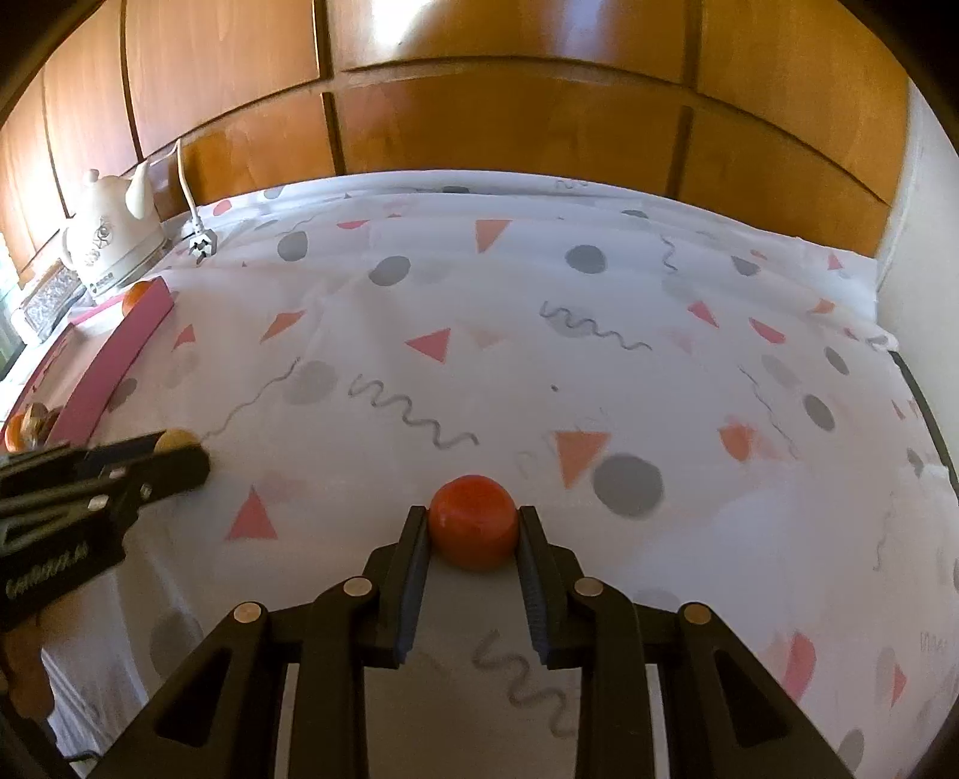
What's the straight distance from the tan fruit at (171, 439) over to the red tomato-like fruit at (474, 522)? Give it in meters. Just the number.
0.137
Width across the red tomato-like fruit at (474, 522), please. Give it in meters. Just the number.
0.027
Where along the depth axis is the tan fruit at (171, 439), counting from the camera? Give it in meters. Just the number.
0.124
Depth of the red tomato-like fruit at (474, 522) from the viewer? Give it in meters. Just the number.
0.104
